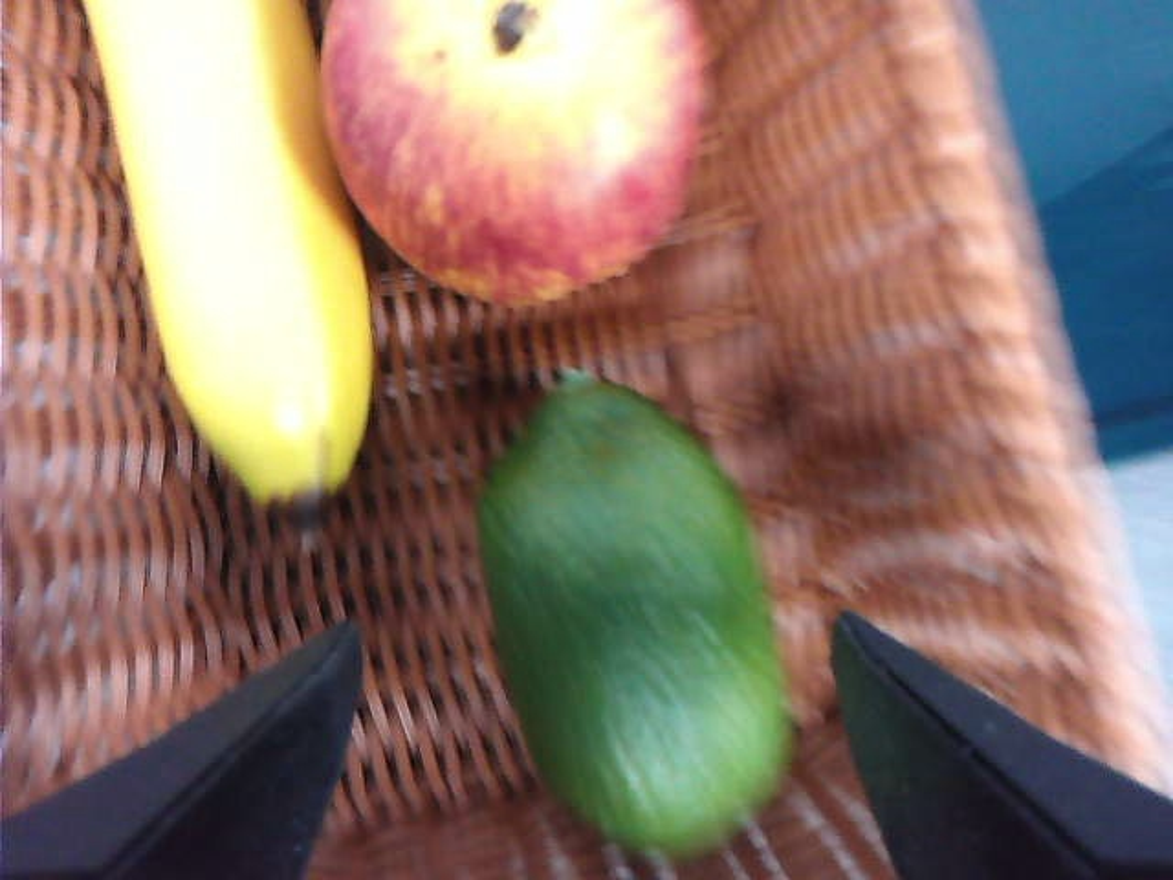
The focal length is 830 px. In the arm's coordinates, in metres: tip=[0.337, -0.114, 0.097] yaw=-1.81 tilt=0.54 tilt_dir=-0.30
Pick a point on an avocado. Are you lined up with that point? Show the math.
Avocado: pixel (633, 613)
Spot straight below the gripper: (603, 636)
Offset right in the picture ≈ 0.005 m
Offset up in the picture ≈ 0.003 m
Picture right, in the arm's axes = (cos(yaw), sin(yaw)) = (cos(-1.81), sin(-1.81)) = (-0.237, -0.972)
Picture up, in the arm's axes = (-sin(yaw), cos(yaw)) = (0.972, -0.237)
Move = offset right × picture right + offset up × picture up = 0.005 × (-0.237, -0.972) + 0.003 × (0.972, -0.237) = (0.002, -0.006) m
Target = tip + move = (0.337, -0.114) + (0.002, -0.006) = (0.339, -0.120) m
Distance to move = √(0.002² + (-0.006)²) = 0.006 m
Lined up (within 0.02 m)? 0.006 < 0.02, so yes
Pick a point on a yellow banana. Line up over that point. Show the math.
Yellow banana: pixel (241, 239)
Spot straight below the gripper: (603, 636)
Offset right in the picture ≈ -0.065 m
Offset up in the picture ≈ 0.071 m
Picture right, in the arm's axes = (cos(yaw), sin(yaw)) = (cos(-1.81), sin(-1.81)) = (-0.237, -0.972)
Picture up, in the arm's axes = (-sin(yaw), cos(yaw)) = (0.972, -0.237)
Move = offset right × picture right + offset up × picture up = -0.065 × (-0.237, -0.972) + 0.071 × (0.972, -0.237) = (0.084, 0.046) m
Target = tip + move = (0.337, -0.114) + (0.084, 0.046) = (0.421, -0.068) m
Distance to move = √(0.084² + 0.046²) = 0.096 m
Lined up before moving (within 0.02 m)? 0.096 ≥ 0.02, so no
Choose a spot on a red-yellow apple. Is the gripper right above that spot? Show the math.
Red-yellow apple: pixel (512, 138)
Spot straight below the gripper: (603, 636)
Offset right in the picture ≈ -0.014 m
Offset up in the picture ≈ 0.080 m
Picture right, in the arm's axes = (cos(yaw), sin(yaw)) = (cos(-1.81), sin(-1.81)) = (-0.237, -0.972)
Picture up, in the arm's axes = (-sin(yaw), cos(yaw)) = (0.972, -0.237)
Move = offset right × picture right + offset up × picture up = -0.014 × (-0.237, -0.972) + 0.080 × (0.972, -0.237) = (0.081, -0.005) m
Target = tip + move = (0.337, -0.114) + (0.081, -0.005) = (0.418, -0.119) m
Distance to move = √(0.081² + (-0.005)²) = 0.081 m
Lined up (within 0.02 m)? 0.081 ≥ 0.02, so no
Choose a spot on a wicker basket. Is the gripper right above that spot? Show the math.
Wicker basket: pixel (882, 367)
Spot straight below the gripper: (603, 636)
Offset right in the picture ≈ 0.058 m
Offset up in the picture ≈ 0.051 m
Picture right, in the arm's axes = (cos(yaw), sin(yaw)) = (cos(-1.81), sin(-1.81)) = (-0.237, -0.972)
Picture up, in the arm's axes = (-sin(yaw), cos(yaw)) = (0.972, -0.237)
Move = offset right × picture right + offset up × picture up = 0.058 × (-0.237, -0.972) + 0.051 × (0.972, -0.237) = (0.036, -0.068) m
Target = tip + move = (0.337, -0.114) + (0.036, -0.068) = (0.373, -0.182) m
Distance to move = √(0.036² + (-0.068)²) = 0.077 m
Lined up (within 0.02 m)? 0.077 ≥ 0.02, so no
